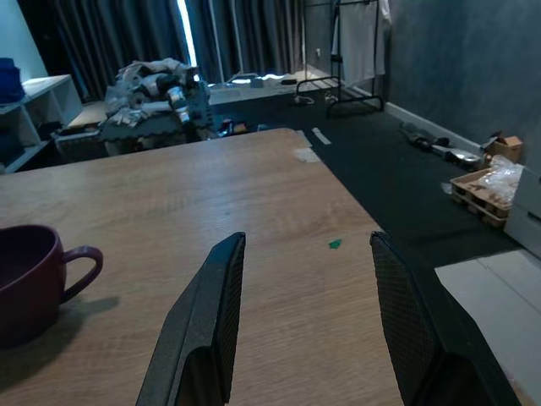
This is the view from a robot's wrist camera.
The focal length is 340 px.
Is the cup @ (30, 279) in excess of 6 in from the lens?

yes

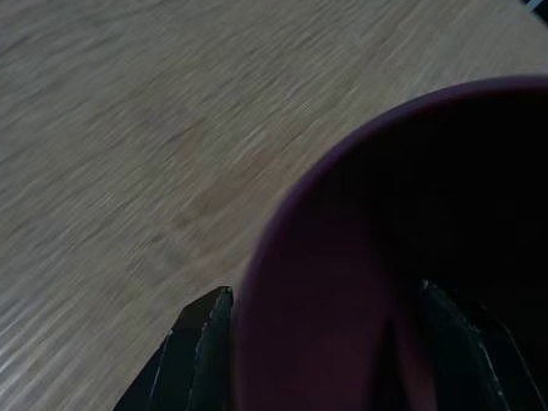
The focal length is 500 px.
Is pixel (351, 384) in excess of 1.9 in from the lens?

yes

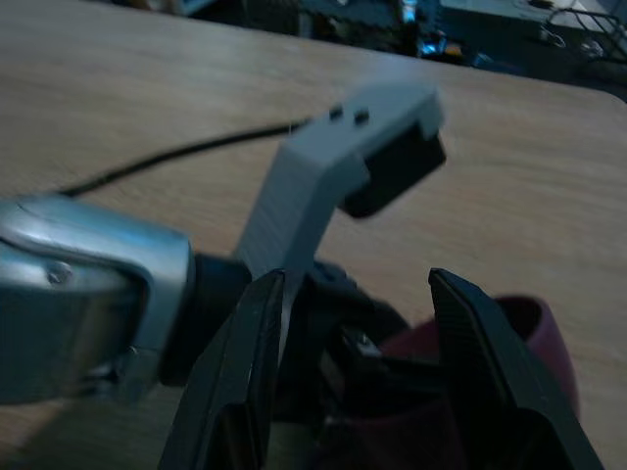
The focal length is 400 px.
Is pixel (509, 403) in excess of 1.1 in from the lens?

yes

